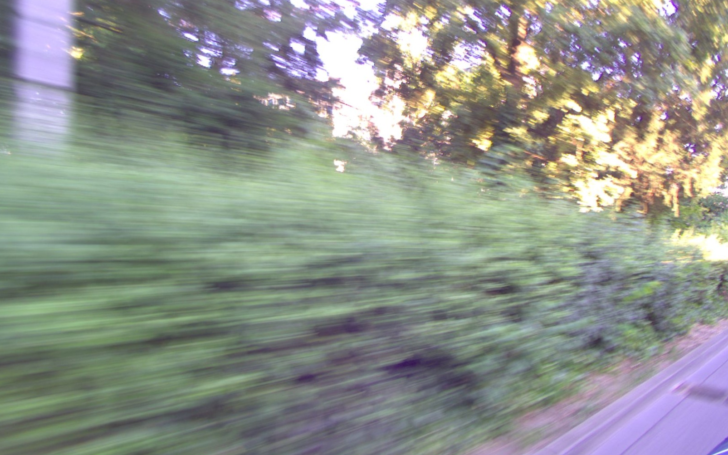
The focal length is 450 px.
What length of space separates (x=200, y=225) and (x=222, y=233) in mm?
113

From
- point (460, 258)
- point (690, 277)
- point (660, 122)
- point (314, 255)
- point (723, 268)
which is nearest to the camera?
point (314, 255)

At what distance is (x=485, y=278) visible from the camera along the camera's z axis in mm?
3530

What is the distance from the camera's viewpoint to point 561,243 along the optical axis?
433 cm

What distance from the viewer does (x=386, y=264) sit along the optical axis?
105 inches

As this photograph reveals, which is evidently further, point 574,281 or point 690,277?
point 690,277

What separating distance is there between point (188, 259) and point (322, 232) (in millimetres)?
810

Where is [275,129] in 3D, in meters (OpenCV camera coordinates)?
(-0.94, -1.00, 4.76)

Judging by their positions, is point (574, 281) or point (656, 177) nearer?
point (574, 281)

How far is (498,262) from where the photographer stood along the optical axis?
3.47 meters

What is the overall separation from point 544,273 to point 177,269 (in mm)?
3160

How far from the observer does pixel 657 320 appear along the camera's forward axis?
20.9ft

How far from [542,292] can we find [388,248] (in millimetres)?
1971

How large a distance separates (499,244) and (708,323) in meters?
5.85

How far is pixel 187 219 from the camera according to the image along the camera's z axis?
6.29 ft

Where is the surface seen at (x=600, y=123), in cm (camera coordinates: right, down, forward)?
(560, -237, 1086)

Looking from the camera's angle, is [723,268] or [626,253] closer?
[626,253]

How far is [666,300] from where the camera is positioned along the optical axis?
6.22 metres

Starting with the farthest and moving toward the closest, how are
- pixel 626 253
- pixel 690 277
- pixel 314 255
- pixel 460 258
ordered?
pixel 690 277
pixel 626 253
pixel 460 258
pixel 314 255

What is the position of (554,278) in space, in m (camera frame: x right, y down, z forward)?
(1.77, 0.46, 4.22)

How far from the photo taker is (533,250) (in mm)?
3936

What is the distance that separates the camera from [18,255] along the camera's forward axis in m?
1.46

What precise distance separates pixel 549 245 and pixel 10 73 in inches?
164
